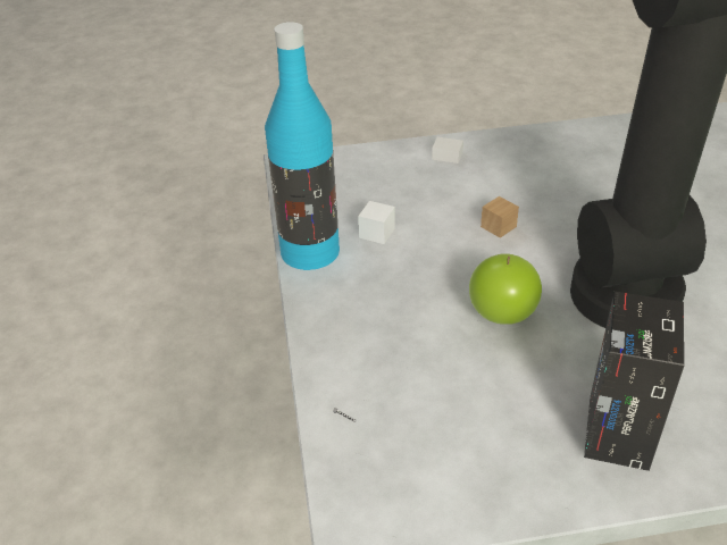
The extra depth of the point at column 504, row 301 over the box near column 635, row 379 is 18.0 centimeters.
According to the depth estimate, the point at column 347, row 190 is 114.3 centimeters from the camera.
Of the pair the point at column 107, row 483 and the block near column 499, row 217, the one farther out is the point at column 107, row 483.
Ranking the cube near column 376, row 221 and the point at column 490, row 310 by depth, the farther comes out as the cube near column 376, row 221.
